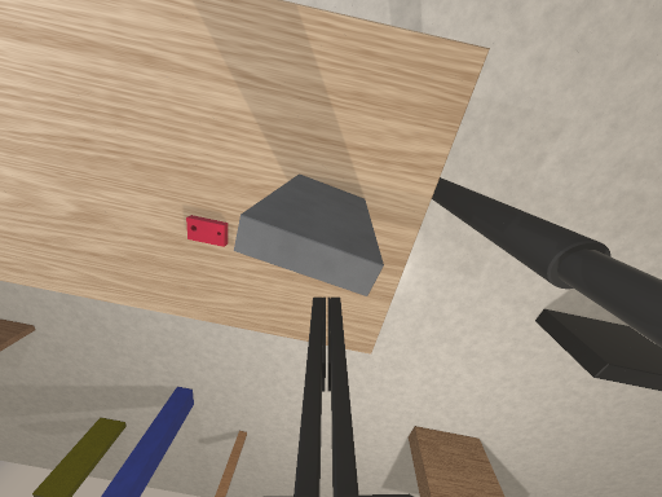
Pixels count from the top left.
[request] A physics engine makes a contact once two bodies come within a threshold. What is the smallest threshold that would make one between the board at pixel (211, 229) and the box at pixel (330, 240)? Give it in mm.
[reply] 132
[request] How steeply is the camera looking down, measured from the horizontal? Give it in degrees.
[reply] 65
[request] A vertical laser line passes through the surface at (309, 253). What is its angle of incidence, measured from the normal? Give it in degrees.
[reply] 0
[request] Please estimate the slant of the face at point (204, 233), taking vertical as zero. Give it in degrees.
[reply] 90
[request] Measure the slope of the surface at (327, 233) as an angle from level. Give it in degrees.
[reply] 90
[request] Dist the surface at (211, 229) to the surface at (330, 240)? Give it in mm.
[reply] 299
